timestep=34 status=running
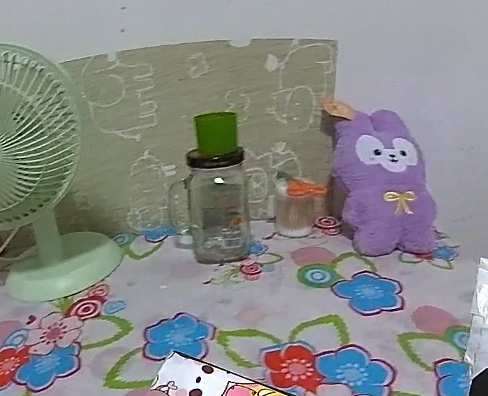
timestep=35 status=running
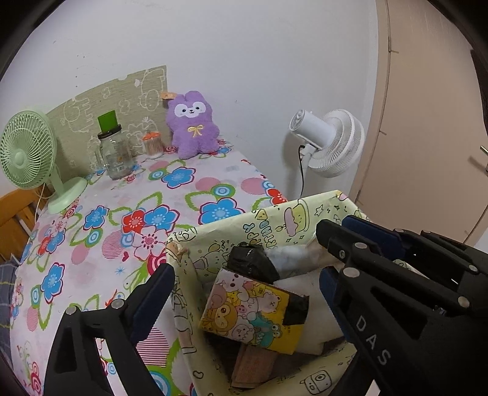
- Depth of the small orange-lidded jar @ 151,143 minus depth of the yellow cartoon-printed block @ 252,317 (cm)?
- Approx. 35.7 centimeters.
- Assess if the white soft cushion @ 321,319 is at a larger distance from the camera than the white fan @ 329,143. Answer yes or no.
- No.
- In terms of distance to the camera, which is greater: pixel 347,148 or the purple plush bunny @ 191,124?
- Pixel 347,148.
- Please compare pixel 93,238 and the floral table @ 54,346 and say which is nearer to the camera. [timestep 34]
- The floral table @ 54,346.
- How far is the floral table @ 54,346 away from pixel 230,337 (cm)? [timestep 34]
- Approx. 19.1 centimeters.
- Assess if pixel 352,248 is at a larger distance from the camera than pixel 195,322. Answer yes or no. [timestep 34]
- Yes.
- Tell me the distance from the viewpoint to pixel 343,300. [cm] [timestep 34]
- Approx. 46.3 centimeters.
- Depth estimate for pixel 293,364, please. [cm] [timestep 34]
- Approx. 36.9 centimeters.
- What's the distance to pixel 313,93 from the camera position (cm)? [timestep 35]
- Approx. 65.8 centimeters.
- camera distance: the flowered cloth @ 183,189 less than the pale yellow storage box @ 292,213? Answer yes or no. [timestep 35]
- No.
